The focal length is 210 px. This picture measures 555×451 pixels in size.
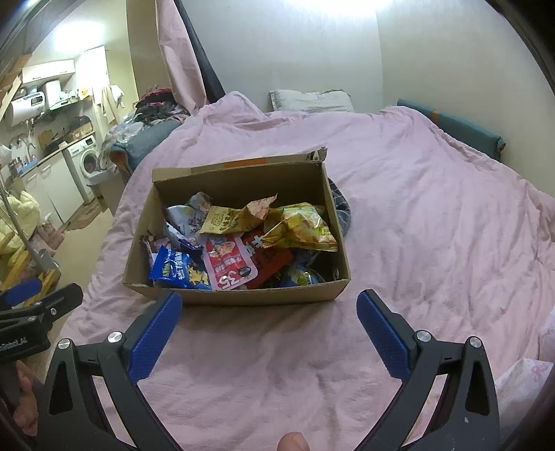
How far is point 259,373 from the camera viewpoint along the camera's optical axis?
20.5 centimetres

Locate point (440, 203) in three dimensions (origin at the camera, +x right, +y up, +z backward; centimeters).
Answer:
(41.1, 6.7, -38.7)

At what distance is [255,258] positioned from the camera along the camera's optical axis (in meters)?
0.273

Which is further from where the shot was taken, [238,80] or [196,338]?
[238,80]

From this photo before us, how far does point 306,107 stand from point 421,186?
115.9 centimetres

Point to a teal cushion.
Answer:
(461, 128)

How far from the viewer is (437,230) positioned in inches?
12.70

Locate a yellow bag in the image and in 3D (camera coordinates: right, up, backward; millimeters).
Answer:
(301,230), at (35, 1, -231)

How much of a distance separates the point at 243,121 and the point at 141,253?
35.02 inches

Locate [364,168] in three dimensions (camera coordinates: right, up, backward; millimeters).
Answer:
(270, 176, -544)

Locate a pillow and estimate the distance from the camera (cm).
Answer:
(309, 101), 133.7 cm

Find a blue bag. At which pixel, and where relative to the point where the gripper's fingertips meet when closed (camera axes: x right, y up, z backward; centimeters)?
[179,268], offset (-10.7, -0.7, -10.4)

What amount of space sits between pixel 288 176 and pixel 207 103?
1.054m

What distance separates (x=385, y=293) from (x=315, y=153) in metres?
0.267

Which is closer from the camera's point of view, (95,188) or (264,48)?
(95,188)

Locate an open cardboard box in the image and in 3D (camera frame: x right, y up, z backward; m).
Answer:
[243, 298], at (-0.029, -0.077, -0.236)

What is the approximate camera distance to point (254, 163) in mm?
472

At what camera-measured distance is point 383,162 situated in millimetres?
562

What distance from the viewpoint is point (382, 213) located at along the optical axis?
0.391 meters

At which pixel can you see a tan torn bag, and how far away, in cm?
(235,217), 28.8 cm

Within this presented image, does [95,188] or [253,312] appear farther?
[95,188]

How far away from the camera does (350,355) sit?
0.206m

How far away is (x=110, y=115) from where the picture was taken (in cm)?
197.5
